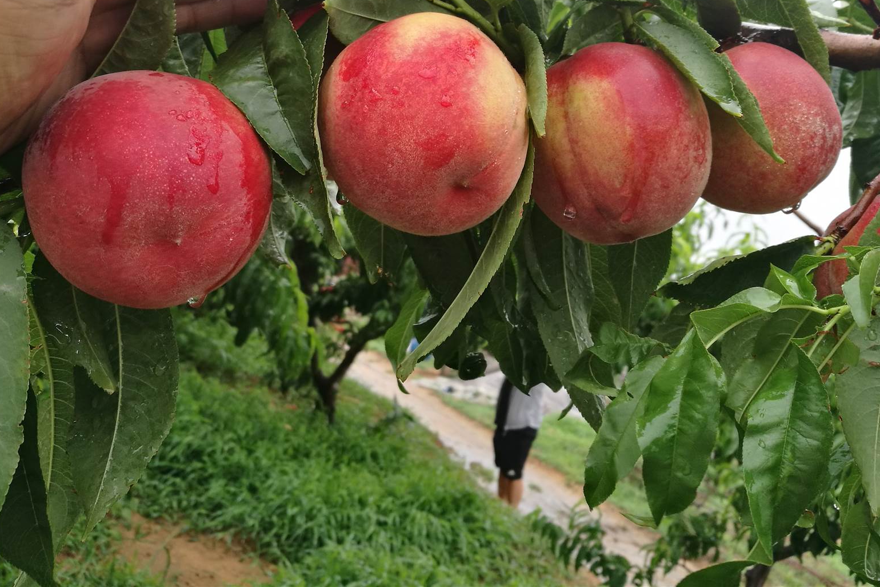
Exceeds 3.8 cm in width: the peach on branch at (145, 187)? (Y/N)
Y
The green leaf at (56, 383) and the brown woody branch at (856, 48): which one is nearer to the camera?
The green leaf
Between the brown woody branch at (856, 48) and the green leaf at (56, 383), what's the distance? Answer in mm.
334 mm
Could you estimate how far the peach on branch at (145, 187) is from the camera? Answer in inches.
14.6 in
